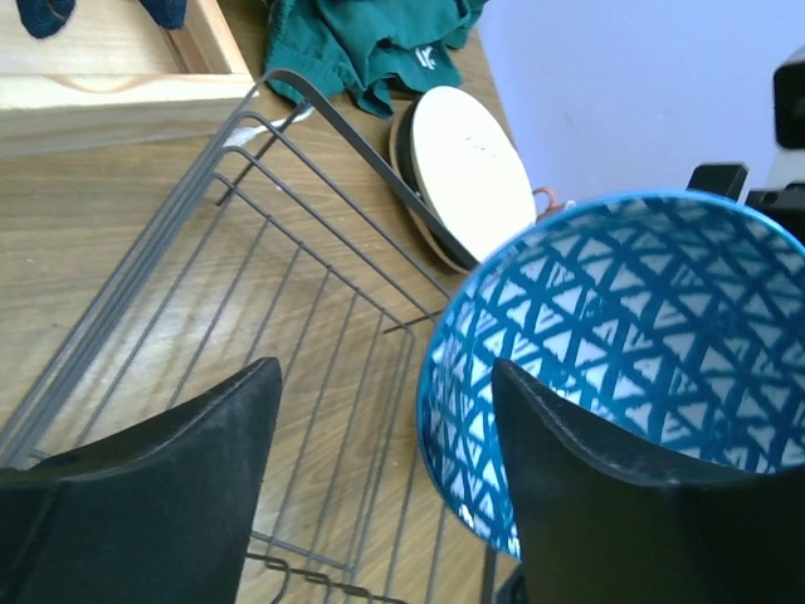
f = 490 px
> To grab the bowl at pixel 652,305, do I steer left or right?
right
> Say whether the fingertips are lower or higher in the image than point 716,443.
Higher.
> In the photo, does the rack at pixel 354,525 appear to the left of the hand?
Yep.
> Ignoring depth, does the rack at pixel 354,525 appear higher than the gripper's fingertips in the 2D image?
Nope.
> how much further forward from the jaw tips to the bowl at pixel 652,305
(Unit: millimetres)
25
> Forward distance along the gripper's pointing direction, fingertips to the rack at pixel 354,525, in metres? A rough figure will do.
0.03
